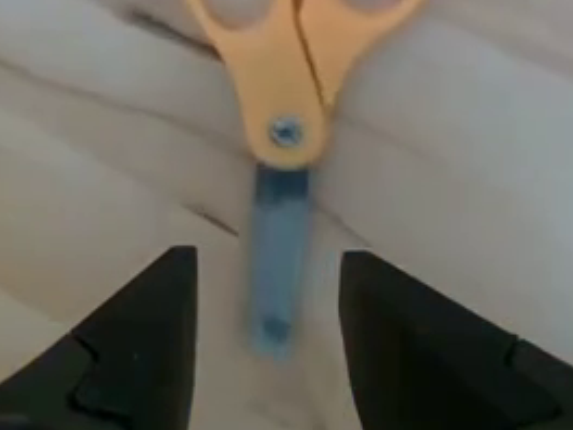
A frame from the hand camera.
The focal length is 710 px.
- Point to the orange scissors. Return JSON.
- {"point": [296, 44]}
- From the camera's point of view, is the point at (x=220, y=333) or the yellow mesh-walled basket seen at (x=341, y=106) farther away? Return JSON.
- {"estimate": null}
